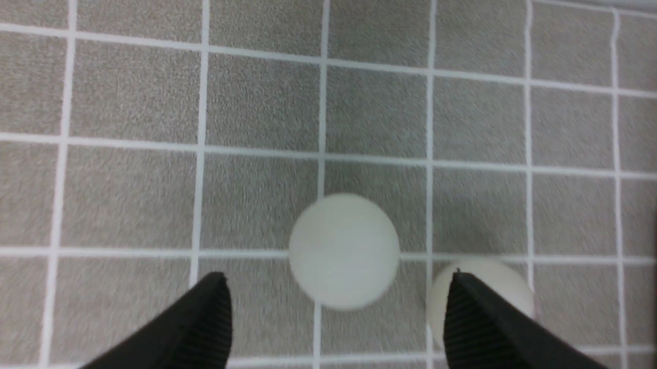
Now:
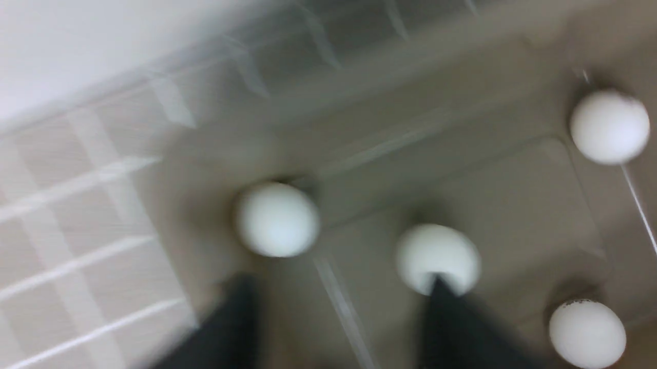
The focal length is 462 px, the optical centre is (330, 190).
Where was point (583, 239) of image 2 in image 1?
out of view
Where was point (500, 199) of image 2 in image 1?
out of view
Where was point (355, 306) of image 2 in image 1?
out of view
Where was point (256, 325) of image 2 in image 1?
on the gripper
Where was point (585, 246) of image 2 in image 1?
out of view
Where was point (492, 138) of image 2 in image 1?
out of view
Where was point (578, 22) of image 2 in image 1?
out of view
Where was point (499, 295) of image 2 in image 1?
out of view
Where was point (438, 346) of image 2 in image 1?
on the gripper
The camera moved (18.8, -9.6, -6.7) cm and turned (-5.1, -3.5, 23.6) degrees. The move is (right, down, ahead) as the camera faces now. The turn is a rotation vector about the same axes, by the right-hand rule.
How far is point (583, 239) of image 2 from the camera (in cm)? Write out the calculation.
In image 1: out of view, so can't triangulate
Estimated depth ~ 30.3 cm
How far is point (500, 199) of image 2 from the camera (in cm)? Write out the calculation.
In image 1: out of view, so can't triangulate
Estimated depth ~ 29.6 cm
